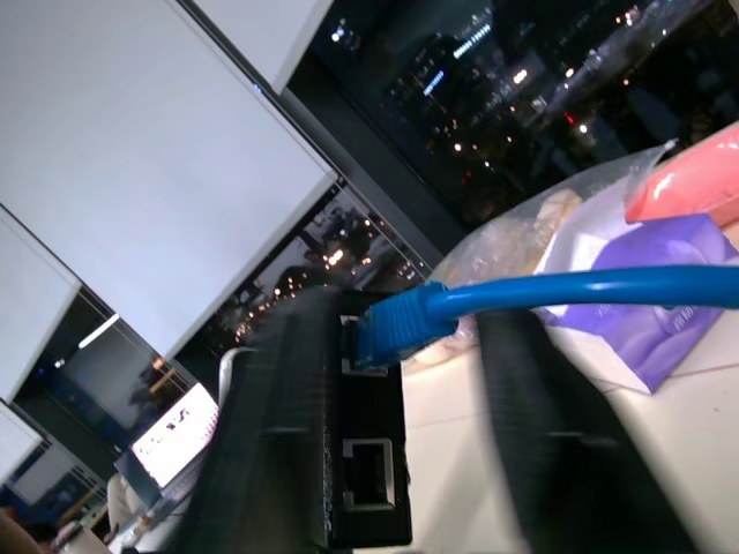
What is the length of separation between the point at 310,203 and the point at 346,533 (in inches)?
38.20

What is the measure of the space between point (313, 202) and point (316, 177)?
0.060m

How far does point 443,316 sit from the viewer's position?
0.083 meters

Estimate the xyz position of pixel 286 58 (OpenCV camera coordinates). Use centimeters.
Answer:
(-15.1, -43.0, 89.1)

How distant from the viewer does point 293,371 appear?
0.069 metres

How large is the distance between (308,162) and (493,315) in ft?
3.194

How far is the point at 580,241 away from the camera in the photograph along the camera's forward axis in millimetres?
344

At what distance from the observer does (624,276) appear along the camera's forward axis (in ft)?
0.218

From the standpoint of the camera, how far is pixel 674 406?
26.7 centimetres

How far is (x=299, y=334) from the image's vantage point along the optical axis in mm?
76

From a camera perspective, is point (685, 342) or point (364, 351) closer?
point (364, 351)

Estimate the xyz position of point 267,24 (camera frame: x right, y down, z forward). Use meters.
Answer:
(-0.188, -0.492, 0.882)

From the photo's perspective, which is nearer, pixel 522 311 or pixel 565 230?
pixel 522 311

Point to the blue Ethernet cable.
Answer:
(543, 286)

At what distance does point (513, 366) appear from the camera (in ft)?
0.237

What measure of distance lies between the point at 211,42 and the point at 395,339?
1035 mm

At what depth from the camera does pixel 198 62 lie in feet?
3.145

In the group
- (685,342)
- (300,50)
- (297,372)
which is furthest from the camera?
(300,50)
